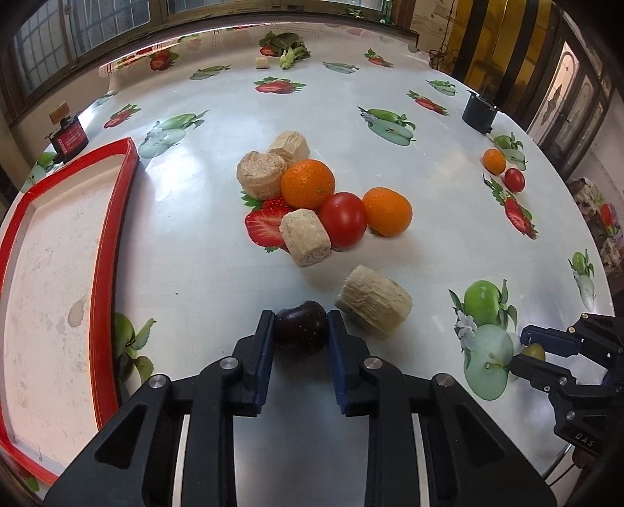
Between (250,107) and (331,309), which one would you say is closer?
(331,309)

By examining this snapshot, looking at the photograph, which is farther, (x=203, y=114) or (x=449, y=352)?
(x=203, y=114)

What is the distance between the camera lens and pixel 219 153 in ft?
0.663

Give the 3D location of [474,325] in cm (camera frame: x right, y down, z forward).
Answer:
(12.3, 4.9, 13.2)

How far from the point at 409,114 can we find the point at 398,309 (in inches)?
12.19

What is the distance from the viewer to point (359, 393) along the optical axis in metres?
0.068

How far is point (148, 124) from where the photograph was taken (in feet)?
0.790

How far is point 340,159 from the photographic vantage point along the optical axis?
0.205 m

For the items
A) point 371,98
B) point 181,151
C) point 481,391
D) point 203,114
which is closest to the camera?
point 481,391

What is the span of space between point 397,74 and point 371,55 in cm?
12.3

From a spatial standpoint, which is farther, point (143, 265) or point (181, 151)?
point (181, 151)

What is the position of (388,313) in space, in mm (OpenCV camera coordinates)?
(43, 28, 111)

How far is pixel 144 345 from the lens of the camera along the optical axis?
0.377ft

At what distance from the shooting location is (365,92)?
0.306 meters

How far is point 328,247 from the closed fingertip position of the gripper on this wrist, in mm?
44

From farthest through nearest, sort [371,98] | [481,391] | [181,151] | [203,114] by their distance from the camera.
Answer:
[371,98] → [203,114] → [181,151] → [481,391]

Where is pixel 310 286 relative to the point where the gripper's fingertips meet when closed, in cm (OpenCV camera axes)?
(0.6, -1.7, 1.2)

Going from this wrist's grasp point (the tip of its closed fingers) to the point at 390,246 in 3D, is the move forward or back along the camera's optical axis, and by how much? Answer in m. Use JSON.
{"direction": "forward", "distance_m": 0.029}

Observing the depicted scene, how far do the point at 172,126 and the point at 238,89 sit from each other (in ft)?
0.405

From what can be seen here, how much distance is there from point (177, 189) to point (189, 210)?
0.031m

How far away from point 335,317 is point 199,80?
1.488 feet

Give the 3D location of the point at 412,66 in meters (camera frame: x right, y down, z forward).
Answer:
(0.316, -0.535, 0.465)

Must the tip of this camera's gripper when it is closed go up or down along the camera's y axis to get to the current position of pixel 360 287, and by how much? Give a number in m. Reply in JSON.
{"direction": "up", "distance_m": 0.019}

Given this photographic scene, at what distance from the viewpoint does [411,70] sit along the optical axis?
0.448 m

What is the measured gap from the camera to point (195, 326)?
12.5 cm

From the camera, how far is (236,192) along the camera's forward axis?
0.582 feet

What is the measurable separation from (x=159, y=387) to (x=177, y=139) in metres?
0.249
